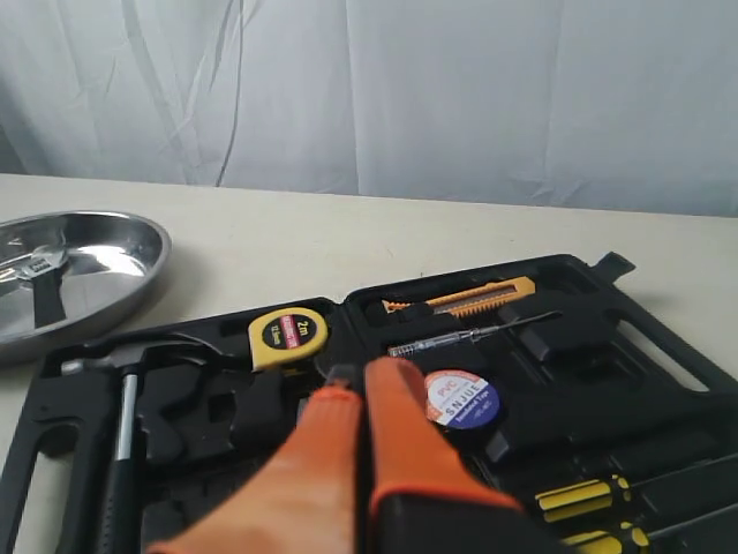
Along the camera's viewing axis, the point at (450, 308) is 46.0 centimeters out.
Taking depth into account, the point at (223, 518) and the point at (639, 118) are 70.3 centimeters apart.
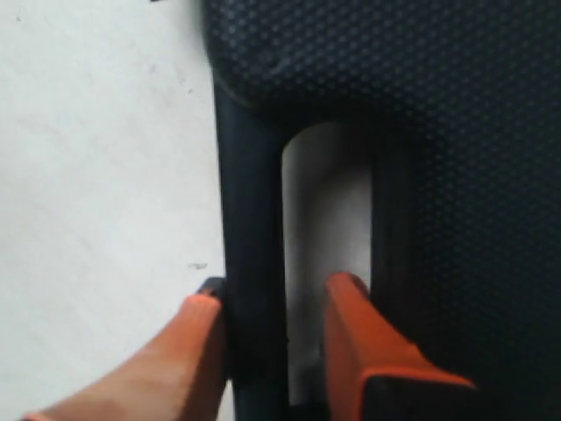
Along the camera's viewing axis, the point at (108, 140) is 14.1 centimeters out.
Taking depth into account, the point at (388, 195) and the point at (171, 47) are 8.4 centimeters apart.
